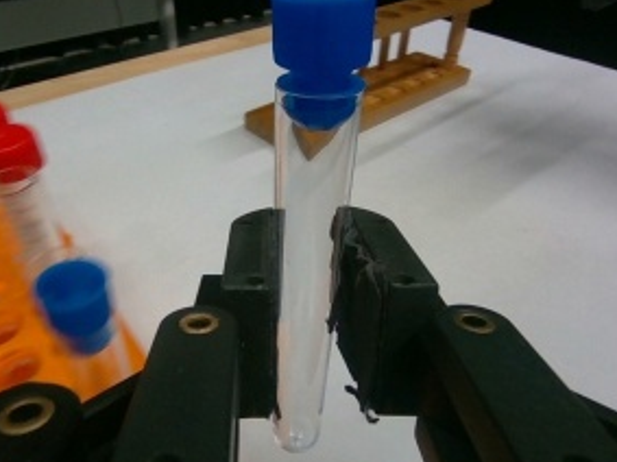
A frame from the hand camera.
Tell me the distance between the camera and the red-capped tubes @ (3, 162). Write "NOT_FOUND" for anything that's not in the picture.
The depth is 13.2 cm.
Distance of the spot at pixel (439, 327) from the lens?
7.1 cm.
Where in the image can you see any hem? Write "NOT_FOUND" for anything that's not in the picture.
NOT_FOUND
